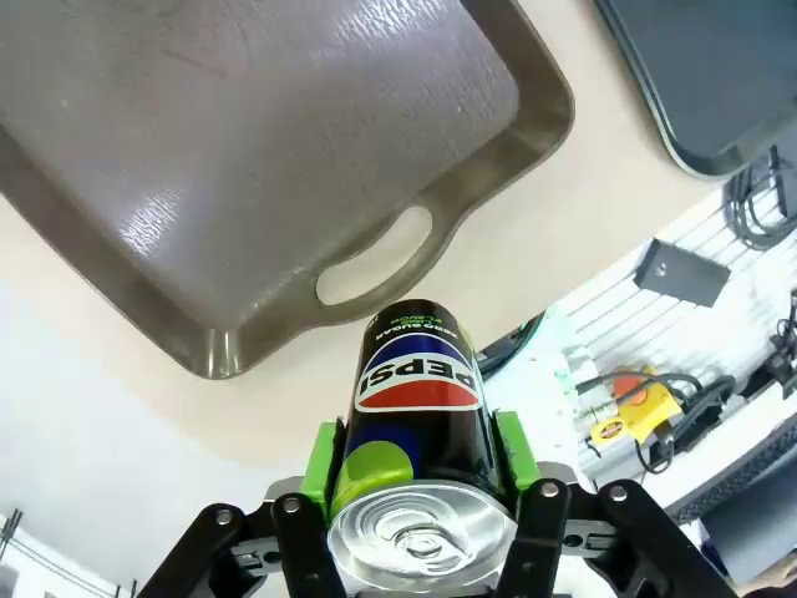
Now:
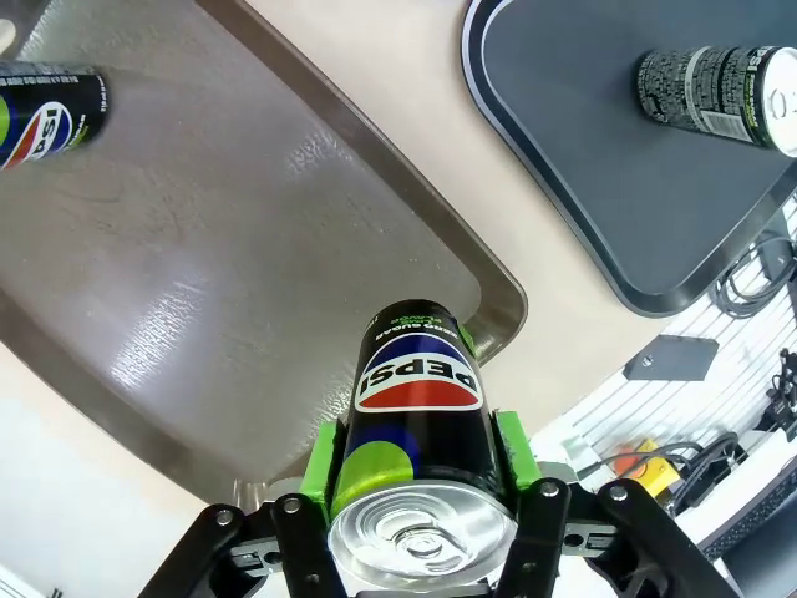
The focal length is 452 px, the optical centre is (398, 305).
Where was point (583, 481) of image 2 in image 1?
[582, 395]
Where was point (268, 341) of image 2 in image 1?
[263, 130]
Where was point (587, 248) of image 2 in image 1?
[635, 75]
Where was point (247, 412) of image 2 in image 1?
[224, 227]
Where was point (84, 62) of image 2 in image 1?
out of view
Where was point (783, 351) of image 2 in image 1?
[795, 292]
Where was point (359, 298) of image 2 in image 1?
[379, 83]
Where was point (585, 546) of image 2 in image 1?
on the gripper
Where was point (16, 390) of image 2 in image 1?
out of view
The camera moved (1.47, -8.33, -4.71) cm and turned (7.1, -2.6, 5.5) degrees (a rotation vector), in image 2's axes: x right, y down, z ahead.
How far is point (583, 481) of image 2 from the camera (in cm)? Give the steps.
Match in image 1: (582, 395)
Lens distortion: too large to triangulate
Depth ≈ 52.3 cm
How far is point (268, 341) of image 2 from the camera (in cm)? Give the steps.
Match in image 1: (263, 130)
Lens distortion: too large to triangulate
Depth ≈ 28.6 cm
